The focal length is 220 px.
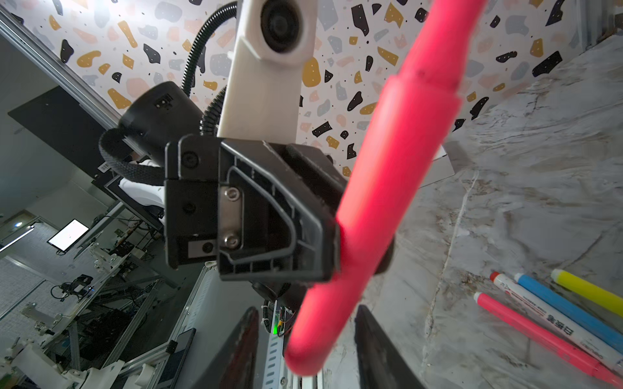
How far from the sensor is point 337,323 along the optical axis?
0.069m

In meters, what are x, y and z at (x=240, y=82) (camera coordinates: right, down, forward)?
(-0.035, -0.055, 0.116)

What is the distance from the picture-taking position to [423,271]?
0.347 m

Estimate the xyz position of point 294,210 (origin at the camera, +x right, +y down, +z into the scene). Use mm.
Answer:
(-4, 5, 66)

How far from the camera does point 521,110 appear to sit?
1.438ft

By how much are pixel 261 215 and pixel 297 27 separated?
9.2 centimetres

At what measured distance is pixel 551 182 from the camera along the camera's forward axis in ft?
1.048

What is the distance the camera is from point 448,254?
34.0 cm

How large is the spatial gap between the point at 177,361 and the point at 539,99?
1000mm

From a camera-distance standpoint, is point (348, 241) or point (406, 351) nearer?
point (348, 241)

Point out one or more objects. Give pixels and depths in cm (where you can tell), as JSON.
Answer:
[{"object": "light blue pen", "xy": [566, 306], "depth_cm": 22.2}, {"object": "yellow pen", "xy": [586, 293]}, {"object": "white-barrelled pen", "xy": [539, 312], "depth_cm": 23.1}]

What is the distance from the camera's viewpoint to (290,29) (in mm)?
112

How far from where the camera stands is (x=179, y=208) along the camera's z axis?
110mm

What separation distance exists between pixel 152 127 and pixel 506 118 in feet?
1.996

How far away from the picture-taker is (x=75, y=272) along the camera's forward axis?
2565 millimetres

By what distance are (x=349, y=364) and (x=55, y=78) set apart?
85.7cm

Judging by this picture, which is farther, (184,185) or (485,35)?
(485,35)

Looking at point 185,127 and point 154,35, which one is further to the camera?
point 154,35
